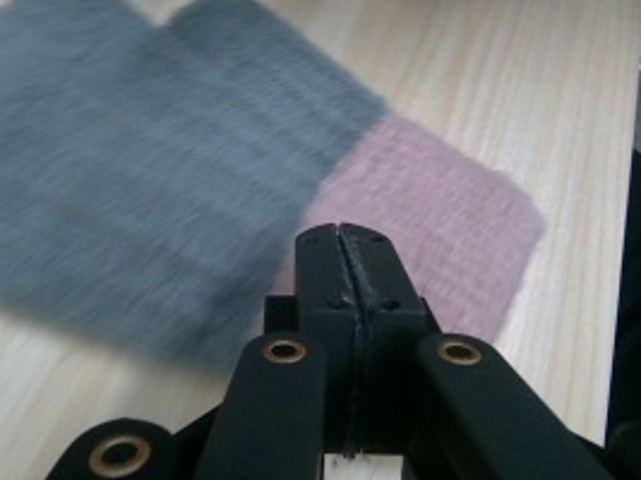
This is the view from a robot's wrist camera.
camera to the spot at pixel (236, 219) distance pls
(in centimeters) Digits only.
13.6
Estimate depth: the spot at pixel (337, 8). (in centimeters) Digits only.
17.4
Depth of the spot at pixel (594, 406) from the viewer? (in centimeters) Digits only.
14.6
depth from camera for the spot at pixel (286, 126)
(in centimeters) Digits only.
15.1
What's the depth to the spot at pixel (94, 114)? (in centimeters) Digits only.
13.6
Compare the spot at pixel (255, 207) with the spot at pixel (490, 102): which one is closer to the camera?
spot at pixel (255, 207)
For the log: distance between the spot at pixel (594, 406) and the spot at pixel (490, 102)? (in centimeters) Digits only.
9.9
